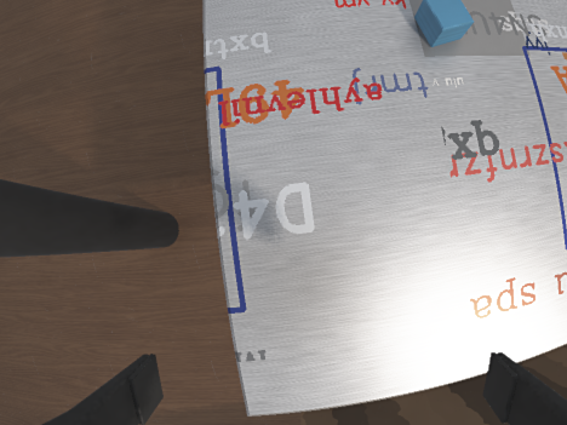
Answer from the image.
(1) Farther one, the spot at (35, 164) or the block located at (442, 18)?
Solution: spot at (35, 164)
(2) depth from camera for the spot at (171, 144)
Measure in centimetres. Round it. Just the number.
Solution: 92
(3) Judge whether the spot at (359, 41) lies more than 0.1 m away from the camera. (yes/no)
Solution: Yes.
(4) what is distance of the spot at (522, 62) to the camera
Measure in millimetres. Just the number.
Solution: 201
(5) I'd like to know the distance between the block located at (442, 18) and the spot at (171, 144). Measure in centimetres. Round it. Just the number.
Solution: 83
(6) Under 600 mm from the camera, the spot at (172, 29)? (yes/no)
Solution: No.
